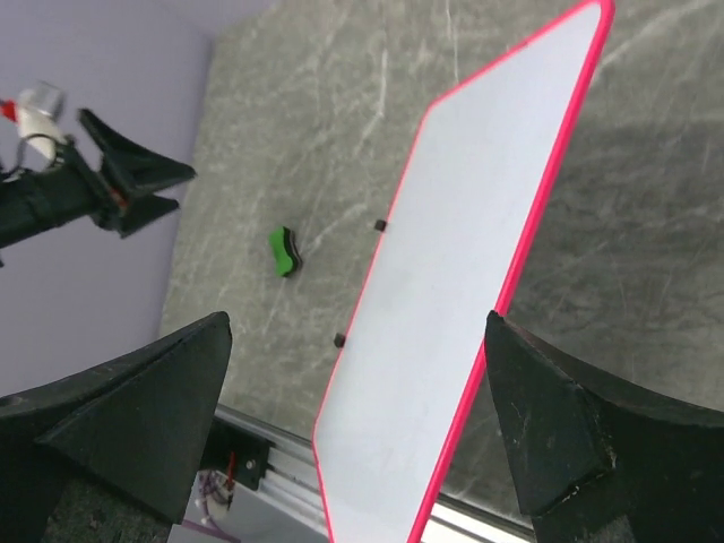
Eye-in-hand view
Input: Between the surface at 44,304 and the surface at 610,325, which is nearer the lens? Return JSON.
Output: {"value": "surface at 610,325"}
Input: What depth does the camera see the surface at 375,492 at, in millimetres? Return JSON.
Output: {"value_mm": 306}
Input: Am I right that the surface at 11,382 is closer to the camera than the surface at 345,436, or not? Return JSON.
Output: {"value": false}
Input: Depth-wise, the surface at 470,354 or the surface at 307,479: which comes first? Return JSON.
Output: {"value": "surface at 470,354"}
Input: Estimate, in the real 3D scene, the distance from the surface at 345,436 to the surface at 307,479. [millimetres] Return JSON.
Output: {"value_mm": 204}
Input: Distance from the surface at 375,492 to the surface at 44,304, in millimetres? Return JSON.
Output: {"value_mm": 701}
